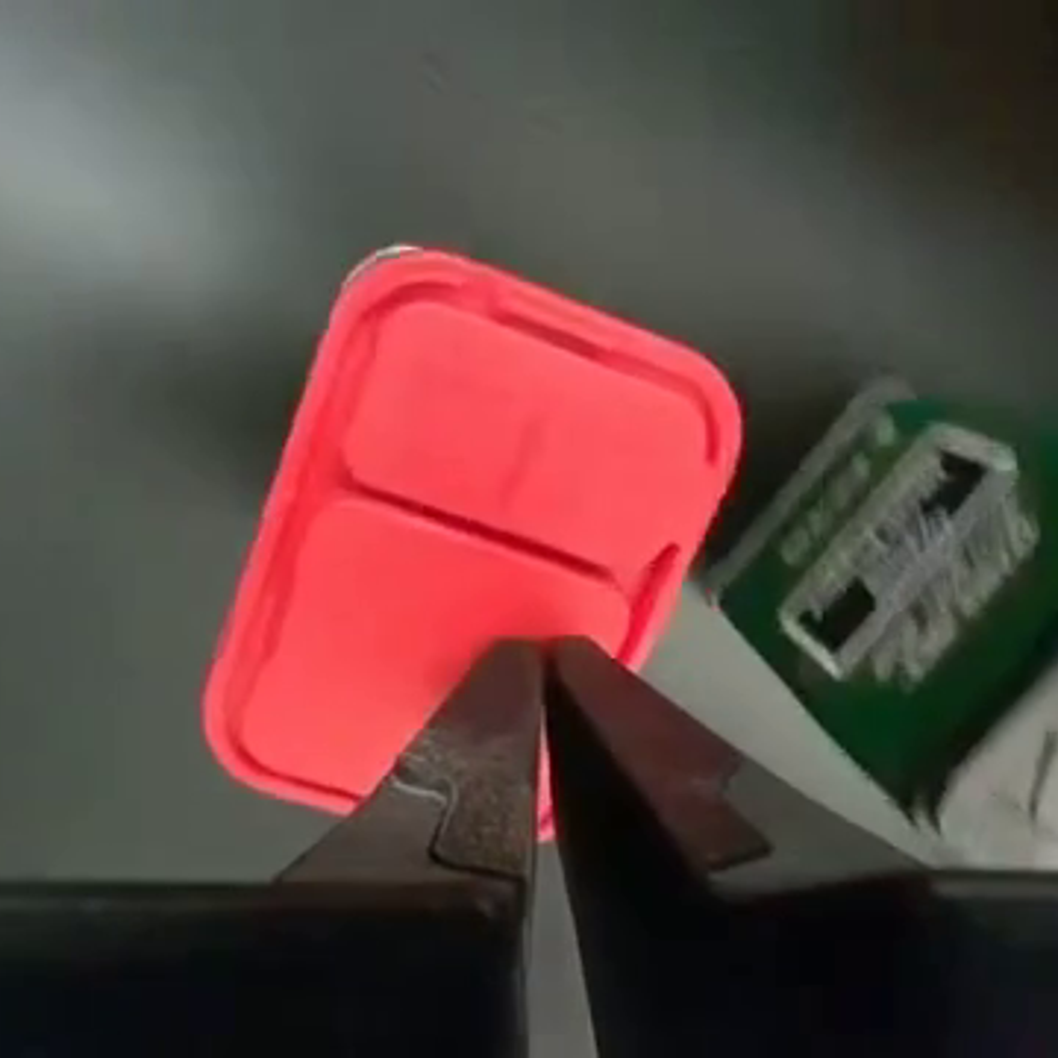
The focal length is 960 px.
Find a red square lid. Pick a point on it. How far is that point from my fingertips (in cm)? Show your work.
Where the fingertips would meet: at (555, 684), depth ~ 10.9 cm
Red square lid: at (512, 454), depth ~ 10.8 cm
Ahead = object depth - fingertip depth = 10.8 - 10.9 = -0.1 cm
Right of the fingertips ~ -0.5 cm
Down from the fingertips ~ -2.6 cm
Distance = sqrt(ahead**2 + right**2 + down**2) = sqrt((-0.1)**2 + (-0.5)**2 + (-2.6)**2) = 2.6 cm
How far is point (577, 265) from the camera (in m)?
0.173
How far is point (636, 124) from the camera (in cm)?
16.6
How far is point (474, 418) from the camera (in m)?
0.107
